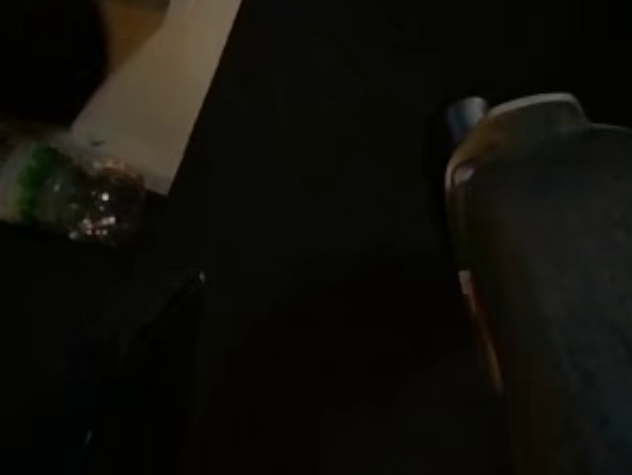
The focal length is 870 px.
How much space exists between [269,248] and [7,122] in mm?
194

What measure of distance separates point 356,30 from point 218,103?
109 millimetres

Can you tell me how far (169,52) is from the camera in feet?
1.996

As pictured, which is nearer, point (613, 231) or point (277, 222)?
point (613, 231)

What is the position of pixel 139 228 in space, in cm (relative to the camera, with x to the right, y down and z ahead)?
(-12.1, -0.6, 62.3)

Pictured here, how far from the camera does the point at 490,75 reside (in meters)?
0.604

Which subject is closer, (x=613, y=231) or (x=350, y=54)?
(x=613, y=231)

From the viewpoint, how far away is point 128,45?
0.606 meters

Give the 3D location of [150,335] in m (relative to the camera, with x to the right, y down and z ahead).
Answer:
(-0.017, 0.010, 0.092)

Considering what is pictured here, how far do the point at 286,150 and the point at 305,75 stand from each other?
0.178 ft

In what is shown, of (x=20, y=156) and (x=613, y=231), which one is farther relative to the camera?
(x=20, y=156)

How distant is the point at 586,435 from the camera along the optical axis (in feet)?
0.385

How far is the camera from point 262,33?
1.993 feet

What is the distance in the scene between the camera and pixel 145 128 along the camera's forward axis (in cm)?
61.8

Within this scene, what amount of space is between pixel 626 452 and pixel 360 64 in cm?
52.1

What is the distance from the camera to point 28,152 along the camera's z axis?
23.09 inches

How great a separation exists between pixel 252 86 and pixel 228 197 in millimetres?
80

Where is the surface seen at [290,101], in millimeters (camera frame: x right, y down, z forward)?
(-17, -96, 616)

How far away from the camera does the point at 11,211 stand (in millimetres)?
583

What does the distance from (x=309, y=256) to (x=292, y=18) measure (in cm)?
16.9

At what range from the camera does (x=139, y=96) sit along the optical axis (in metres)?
0.614
